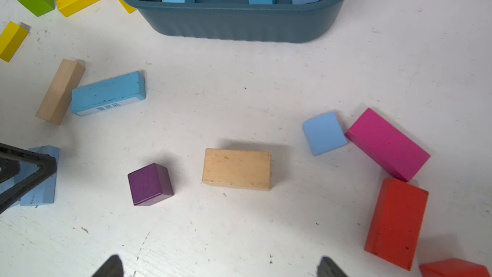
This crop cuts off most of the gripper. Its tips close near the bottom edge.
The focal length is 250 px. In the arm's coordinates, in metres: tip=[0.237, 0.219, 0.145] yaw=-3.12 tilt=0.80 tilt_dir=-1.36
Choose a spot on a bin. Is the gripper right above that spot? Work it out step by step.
Bin: at (240, 24)
Going straight down, the gripper lands at: (251, 240)
Gap right in the picture: about -0.001 m
Gap up in the picture: about 0.189 m
Picture right, in the arm's axes = (cos(yaw), sin(yaw)) = (cos(-3.12), sin(-3.12)) = (-1.000, -0.022)
Picture up, in the arm's axes = (-sin(yaw), cos(yaw)) = (0.022, -1.000)
Move = gap right * picture right + gap up * picture up = -0.001 * (-1.000, -0.022) + 0.189 * (0.022, -1.000) = (0.005, -0.189) m
Goal = tip + move = (0.237, 0.219) + (0.005, -0.189) = (0.242, 0.030) m
Length of the move = sqrt(0.005^2 + (-0.189)^2) = 0.189 m
Lined up (within 0.02 m)? 0.189 >= 0.02, so no
